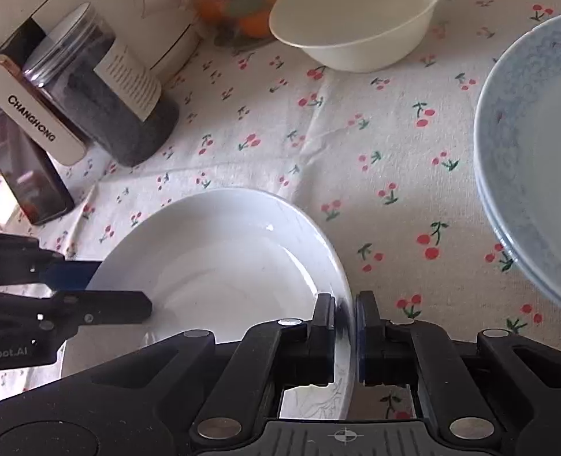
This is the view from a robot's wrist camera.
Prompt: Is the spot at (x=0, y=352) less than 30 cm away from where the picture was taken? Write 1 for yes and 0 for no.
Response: 1

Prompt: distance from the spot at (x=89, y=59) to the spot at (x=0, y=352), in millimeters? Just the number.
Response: 194

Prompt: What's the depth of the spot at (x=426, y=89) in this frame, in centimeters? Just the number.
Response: 22.0

